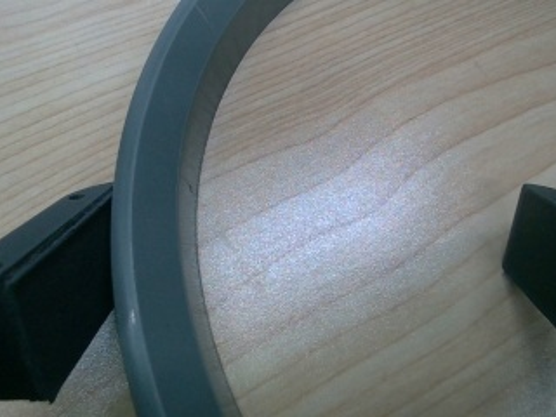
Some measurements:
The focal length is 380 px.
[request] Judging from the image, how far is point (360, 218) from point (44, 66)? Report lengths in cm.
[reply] 10.9cm
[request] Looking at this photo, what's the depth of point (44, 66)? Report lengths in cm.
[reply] 12.1cm
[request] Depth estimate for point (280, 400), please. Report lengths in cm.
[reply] 8.4cm
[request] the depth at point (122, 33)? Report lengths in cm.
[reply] 12.6cm
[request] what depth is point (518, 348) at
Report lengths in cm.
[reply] 8.6cm
